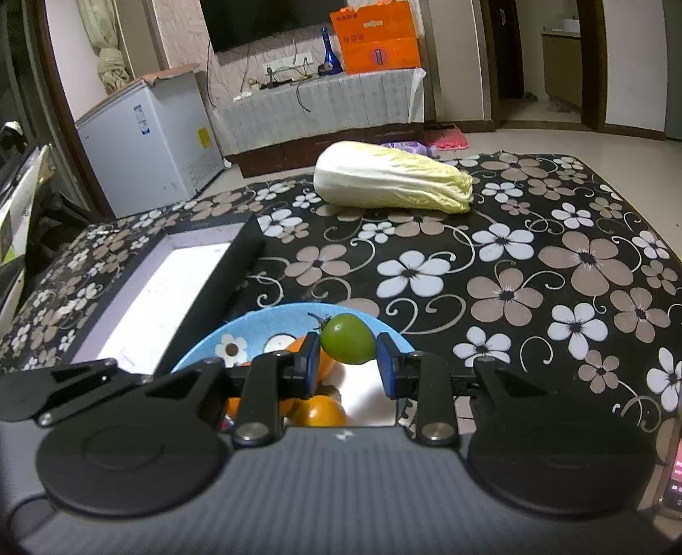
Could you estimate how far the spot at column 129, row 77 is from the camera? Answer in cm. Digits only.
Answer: 176.6
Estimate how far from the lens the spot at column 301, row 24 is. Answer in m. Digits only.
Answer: 1.593
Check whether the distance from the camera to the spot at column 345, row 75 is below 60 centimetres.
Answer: No
